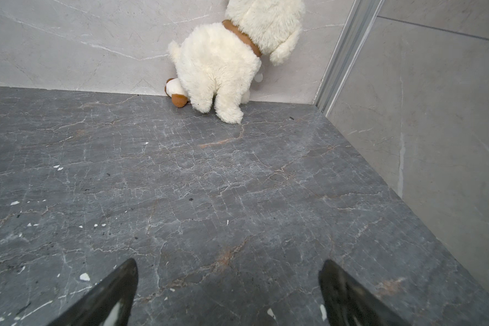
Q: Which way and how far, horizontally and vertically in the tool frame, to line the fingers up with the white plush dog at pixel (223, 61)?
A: It's 0.016 m left and 0.089 m up.
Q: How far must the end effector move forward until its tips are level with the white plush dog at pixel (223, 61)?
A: 0.265 m more.
